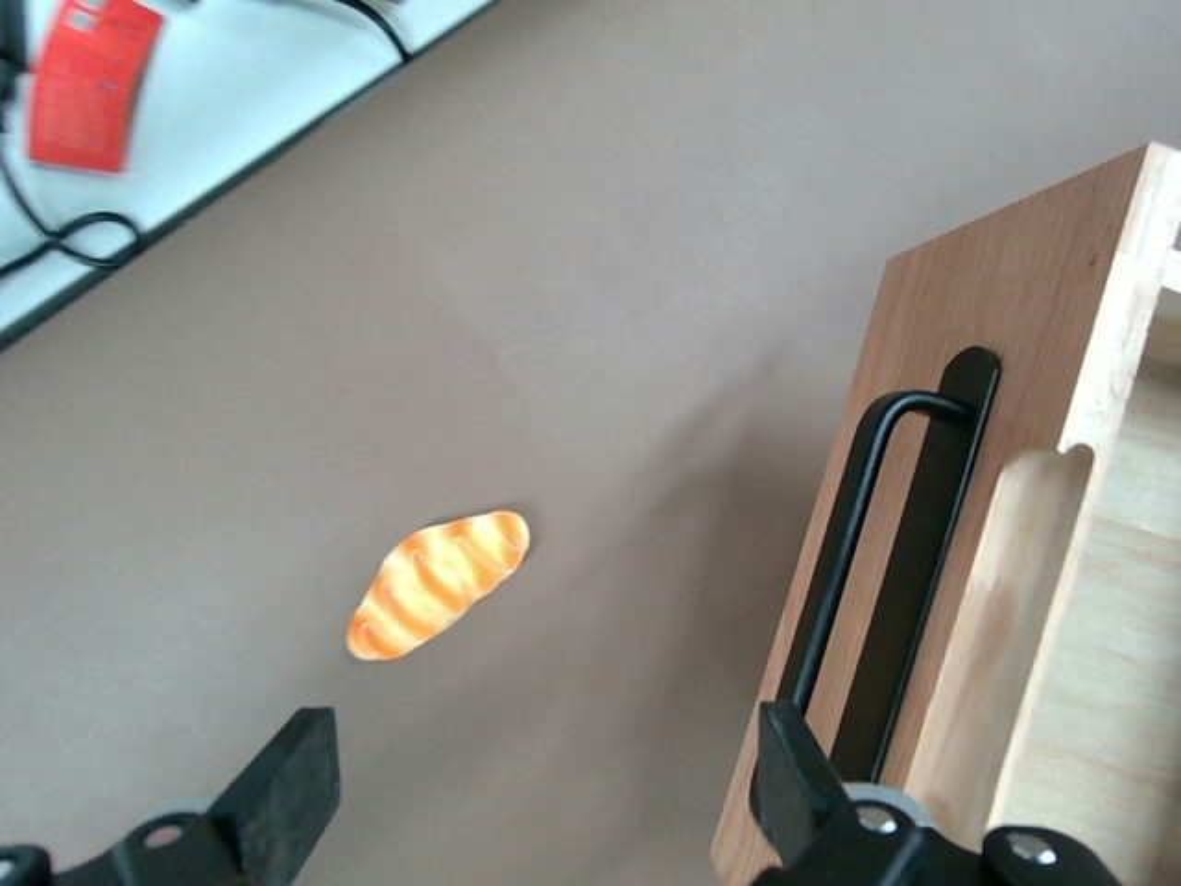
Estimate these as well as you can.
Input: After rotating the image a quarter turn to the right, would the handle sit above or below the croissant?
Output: below
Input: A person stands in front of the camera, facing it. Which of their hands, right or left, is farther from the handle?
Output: right
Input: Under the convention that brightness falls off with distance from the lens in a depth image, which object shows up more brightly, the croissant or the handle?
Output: the handle
